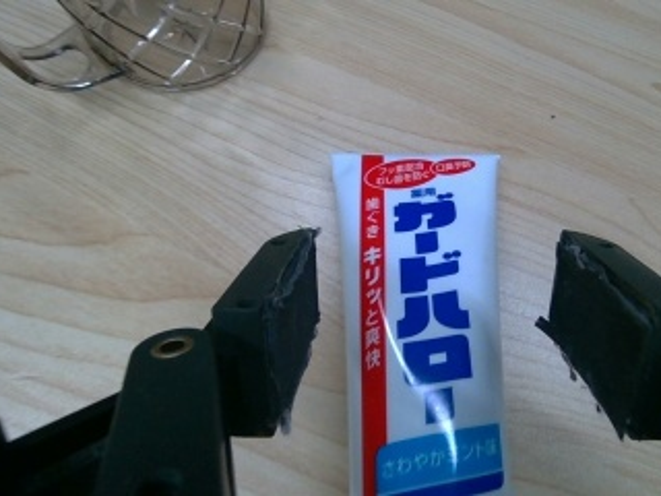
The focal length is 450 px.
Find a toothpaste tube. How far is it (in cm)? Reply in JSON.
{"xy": [416, 201], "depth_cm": 14.5}
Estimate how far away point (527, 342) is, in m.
0.150
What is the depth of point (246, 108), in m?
0.179
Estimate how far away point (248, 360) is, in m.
0.069
